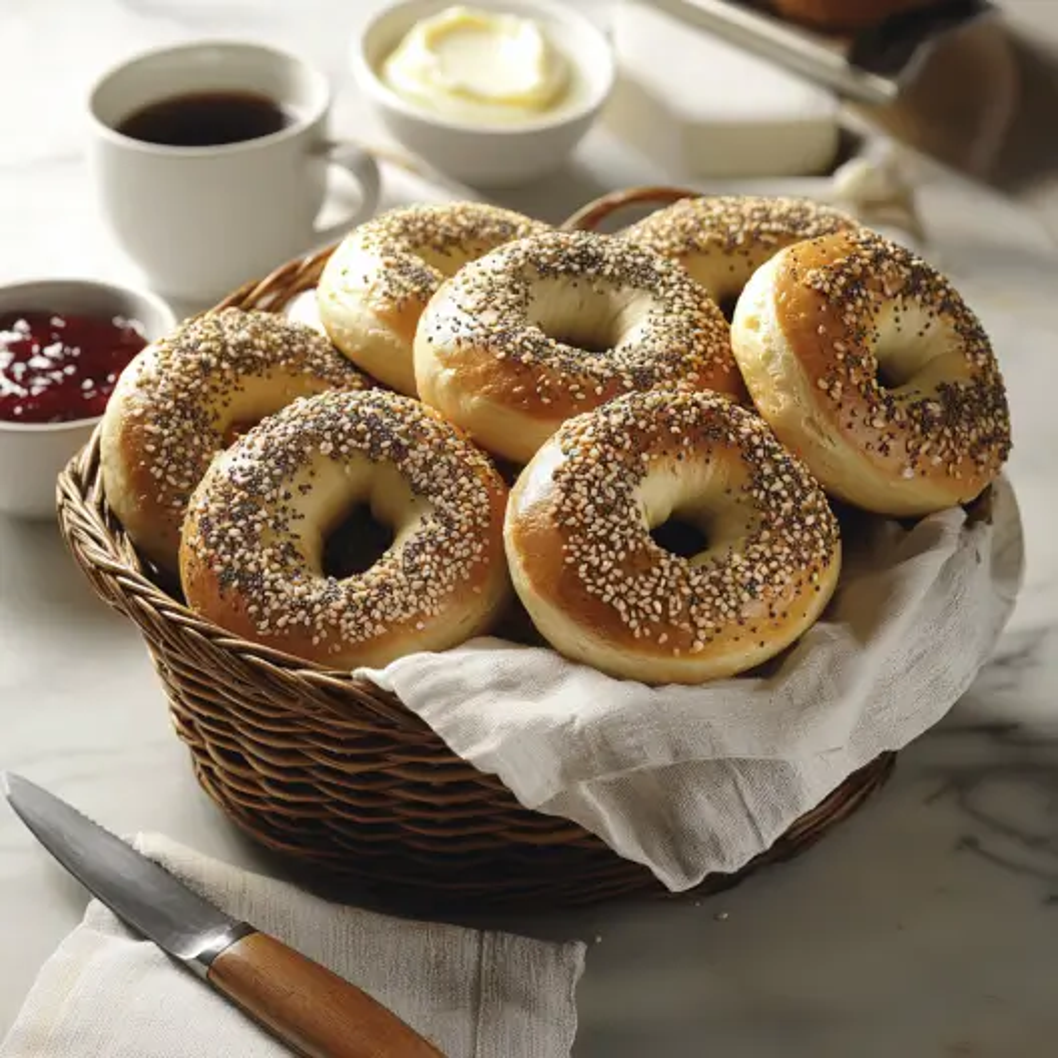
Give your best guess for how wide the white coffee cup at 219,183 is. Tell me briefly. Somewhere near 0.118 m.
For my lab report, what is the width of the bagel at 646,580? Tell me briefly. It's about 0.103 m across.
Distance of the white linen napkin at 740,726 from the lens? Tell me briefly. The camera is 0.775 m from the white linen napkin at 740,726.
